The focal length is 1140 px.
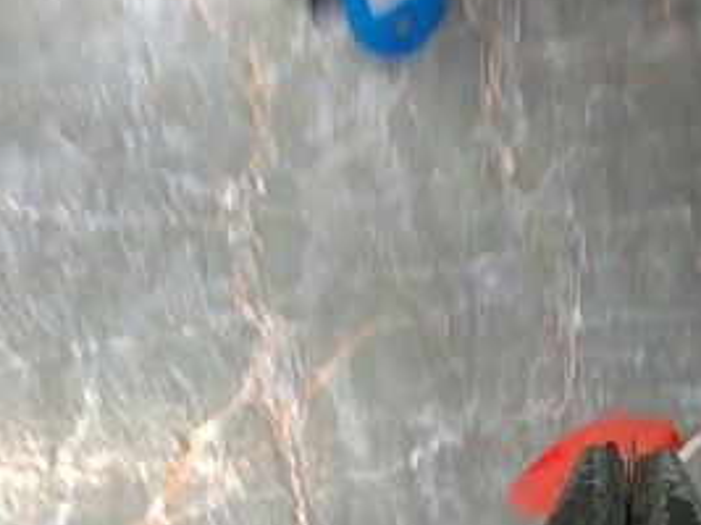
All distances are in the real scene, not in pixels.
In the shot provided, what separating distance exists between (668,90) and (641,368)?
59 mm

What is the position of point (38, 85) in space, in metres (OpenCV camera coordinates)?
(-0.056, -0.033, 0.238)

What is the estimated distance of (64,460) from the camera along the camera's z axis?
0.238 metres

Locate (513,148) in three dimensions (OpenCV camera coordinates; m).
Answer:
(0.033, -0.023, 0.233)

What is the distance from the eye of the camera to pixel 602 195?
23.2 cm

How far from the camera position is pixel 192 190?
23.7cm

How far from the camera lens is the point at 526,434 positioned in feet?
0.764

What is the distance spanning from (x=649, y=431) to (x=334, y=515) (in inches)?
2.63

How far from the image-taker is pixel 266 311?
0.773 ft

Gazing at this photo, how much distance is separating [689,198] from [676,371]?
37mm

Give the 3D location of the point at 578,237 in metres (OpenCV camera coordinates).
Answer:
(0.047, -0.005, 0.232)

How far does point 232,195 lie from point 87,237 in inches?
1.10

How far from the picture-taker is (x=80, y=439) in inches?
9.35

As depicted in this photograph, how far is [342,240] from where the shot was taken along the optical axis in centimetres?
23.5

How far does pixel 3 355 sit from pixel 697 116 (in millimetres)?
144

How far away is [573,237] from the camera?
23.2cm

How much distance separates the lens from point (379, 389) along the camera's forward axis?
0.234 meters

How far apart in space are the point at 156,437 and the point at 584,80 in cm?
11.1
